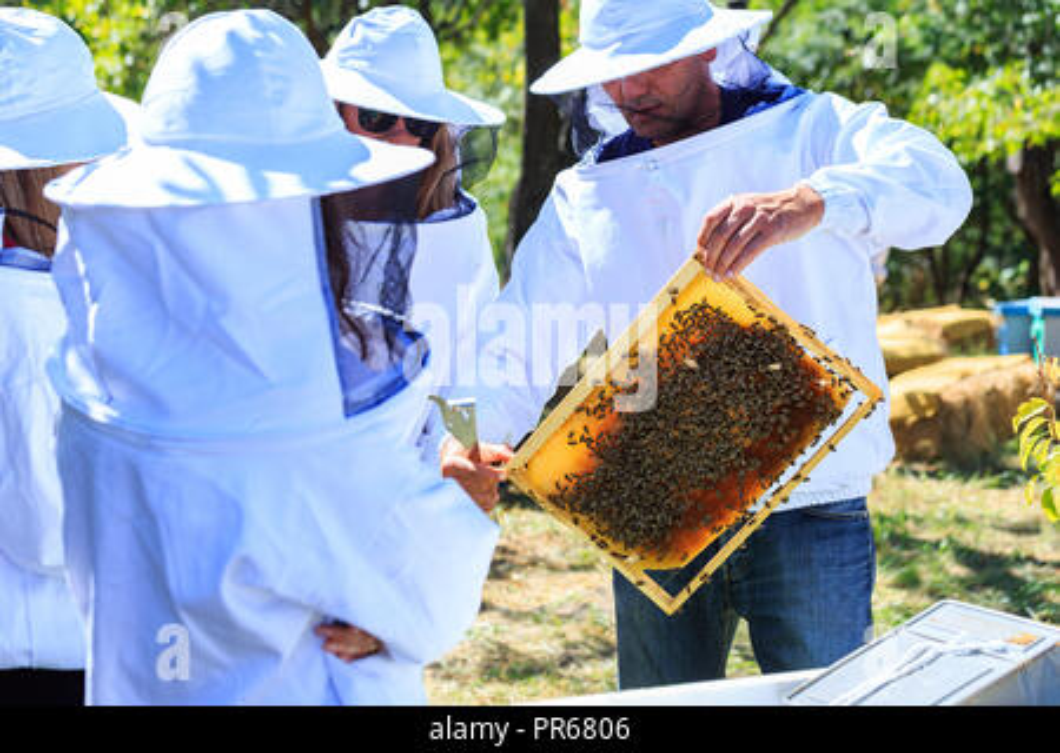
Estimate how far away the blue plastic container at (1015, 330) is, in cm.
846.9
